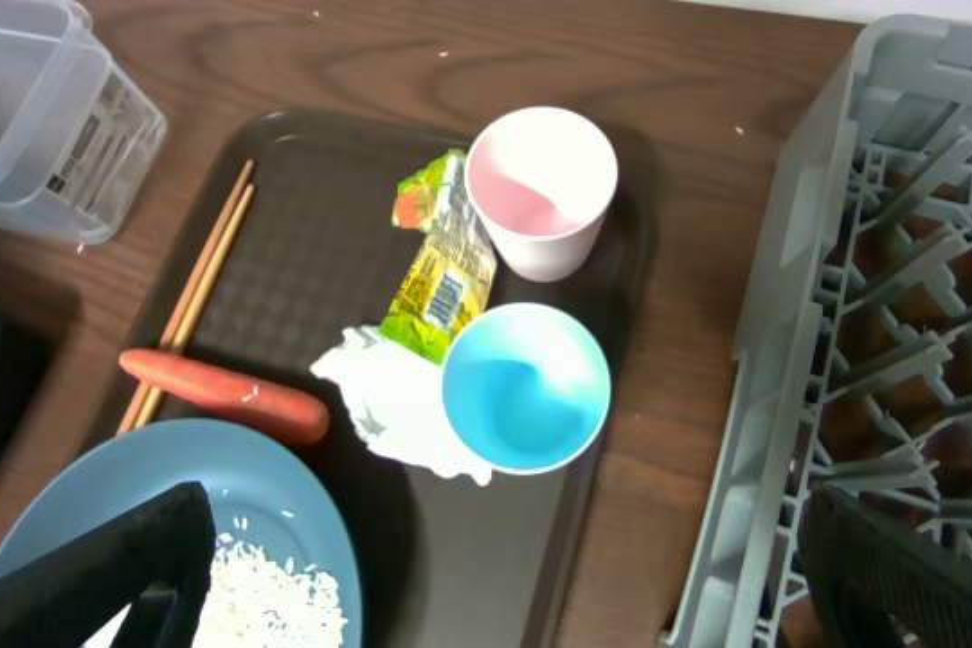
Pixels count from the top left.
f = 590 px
1. So if the small light-blue bowl at pixel (526,366) were to go to where the pink cup at pixel (542,155) is, what's that move in the camera's left/right, up/down and forward/back?
right: 0.9 cm, up: 11.4 cm and forward: 0.0 cm
2. Against the small light-blue bowl at pixel (526,366), is the grey rack at pixel (926,249) down or up in the picture?
up
3. Lateral alignment with the large blue dish at pixel (202,450): which direction should the gripper move?
left
4. Which direction, right or left, takes the gripper farther from the grey rack at pixel (926,249)?
left
5. is the large blue dish at pixel (202,450) down or up from the pink cup in the frame
down
6. Does moving the gripper forward 7.7 cm result in the fingertips stopping short of the grey rack at pixel (926,249)?
yes
